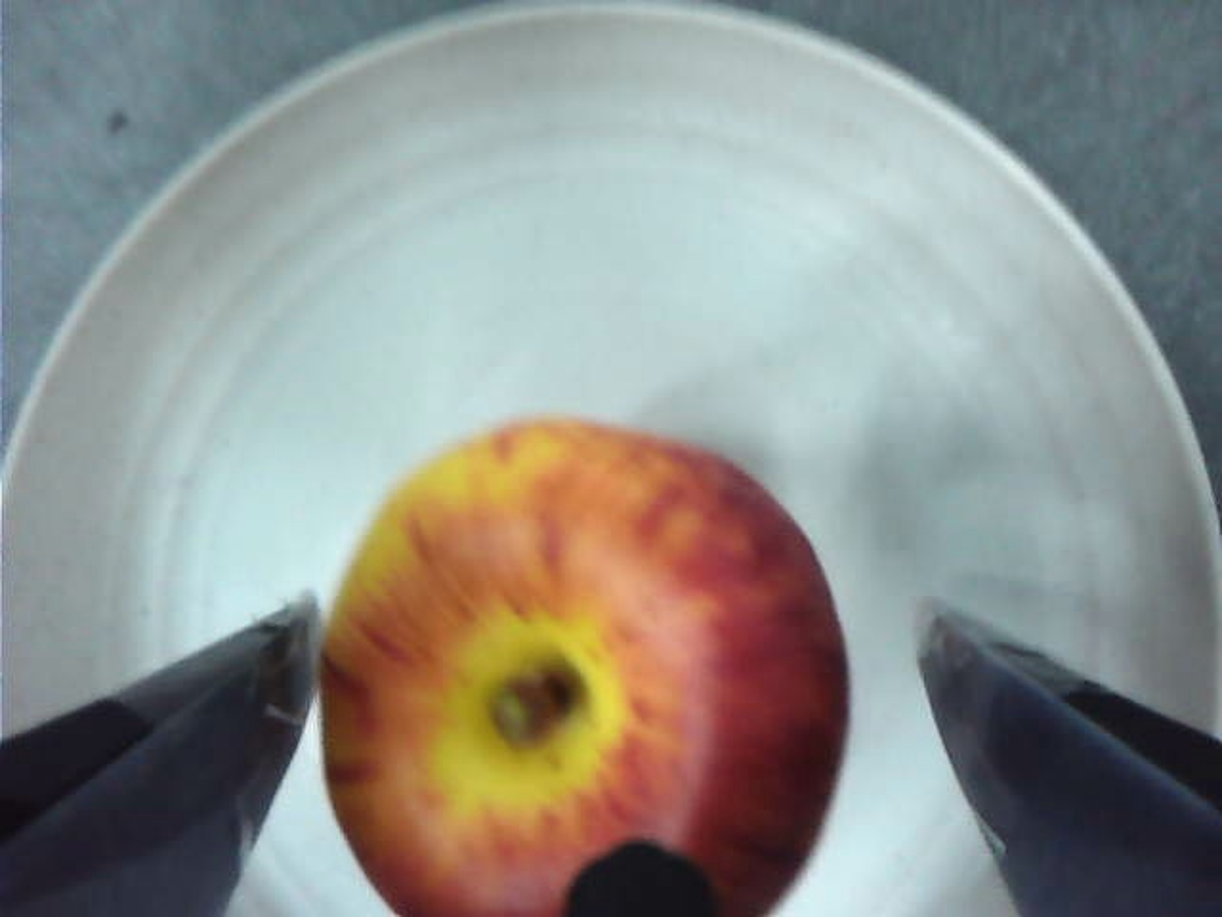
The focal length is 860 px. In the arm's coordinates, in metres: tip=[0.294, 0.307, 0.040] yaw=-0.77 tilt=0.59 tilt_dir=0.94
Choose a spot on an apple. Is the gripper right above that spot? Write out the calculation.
Apple: pixel (583, 661)
Going straight down, the gripper lands at: (625, 622)
Offset right in the image ≈ -0.002 m
Offset up in the image ≈ -0.006 m
Image right, in the arm's axes = (cos(yaw), sin(yaw)) = (cos(-0.77), sin(-0.77)) = (0.718, -0.696)
Image up, in the arm's axes = (-sin(yaw), cos(yaw)) = (0.696, 0.718)
Move = offset right * image right + offset up * image up = -0.002 * (0.718, -0.696) + (-0.006) * (0.696, 0.718) = (-0.006, -0.003) m
New position = tip + move = (0.294, 0.307) + (-0.006, -0.003) = (0.288, 0.304) m
Distance to move = sqrt((-0.006)^2 + (-0.003)^2) = 0.007 m
Lined up (within 0.02 m)? 0.007 < 0.02, so yes
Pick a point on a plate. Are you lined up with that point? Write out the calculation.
Plate: pixel (669, 249)
Going straight down, the gripper lands at: (625, 622)
Offset right in the image ≈ 0.006 m
Offset up in the image ≈ 0.073 m
Image right, in the arm's axes = (cos(yaw), sin(yaw)) = (cos(-0.77), sin(-0.77)) = (0.718, -0.696)
Image up, in the arm's axes = (-sin(yaw), cos(yaw)) = (0.696, 0.718)
Move = offset right * image right + offset up * image up = 0.006 * (0.718, -0.696) + 0.073 * (0.696, 0.718) = (0.055, 0.048) m
New position = tip + move = (0.294, 0.307) + (0.055, 0.048) = (0.349, 0.355) m
Distance to move = sqrt(0.055^2 + 0.048^2) = 0.073 m
Lined up (within 0.02 m)? 0.073 >= 0.02, so no
